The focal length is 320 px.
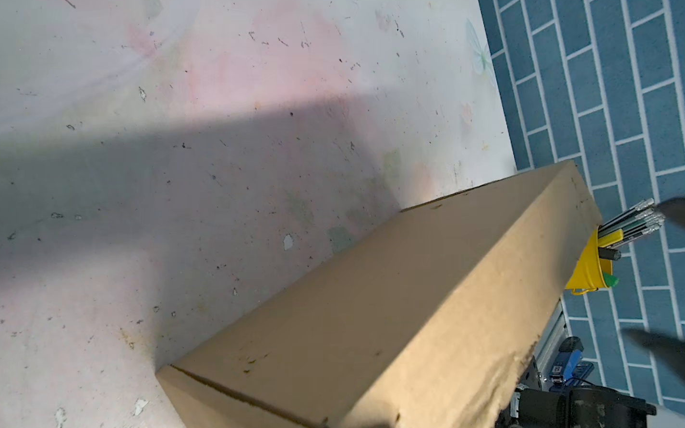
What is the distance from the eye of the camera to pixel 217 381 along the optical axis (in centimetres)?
13.2

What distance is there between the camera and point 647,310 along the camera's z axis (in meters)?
0.624

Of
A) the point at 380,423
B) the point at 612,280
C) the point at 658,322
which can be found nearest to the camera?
the point at 380,423

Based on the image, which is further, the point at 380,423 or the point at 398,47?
the point at 398,47

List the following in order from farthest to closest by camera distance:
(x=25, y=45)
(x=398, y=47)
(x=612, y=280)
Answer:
(x=612, y=280), (x=398, y=47), (x=25, y=45)

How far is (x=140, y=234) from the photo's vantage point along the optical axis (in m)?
0.198

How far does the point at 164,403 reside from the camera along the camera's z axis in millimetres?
184

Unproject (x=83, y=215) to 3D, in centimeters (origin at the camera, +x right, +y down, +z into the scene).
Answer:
(-15.0, 0.1, 18.0)

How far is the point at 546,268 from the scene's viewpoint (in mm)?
180

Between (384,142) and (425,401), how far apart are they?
315 mm

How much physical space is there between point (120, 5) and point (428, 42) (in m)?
0.391

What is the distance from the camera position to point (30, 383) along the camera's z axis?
0.485ft

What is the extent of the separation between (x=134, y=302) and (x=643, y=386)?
914 mm

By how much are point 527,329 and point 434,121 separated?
0.360m

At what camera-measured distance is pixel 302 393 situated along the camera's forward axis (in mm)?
94

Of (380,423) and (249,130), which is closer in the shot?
(380,423)

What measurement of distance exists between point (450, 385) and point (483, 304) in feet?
0.125

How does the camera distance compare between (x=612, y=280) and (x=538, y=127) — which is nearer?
(x=612, y=280)

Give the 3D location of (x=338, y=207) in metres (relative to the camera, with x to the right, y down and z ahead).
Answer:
(-0.006, -0.003, 0.316)

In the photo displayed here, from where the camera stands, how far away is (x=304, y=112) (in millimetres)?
310

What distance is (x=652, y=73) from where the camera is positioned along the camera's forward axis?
1.869 feet

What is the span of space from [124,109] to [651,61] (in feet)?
2.400

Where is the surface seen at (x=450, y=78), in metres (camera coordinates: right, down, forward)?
(0.159, -0.184, 0.524)
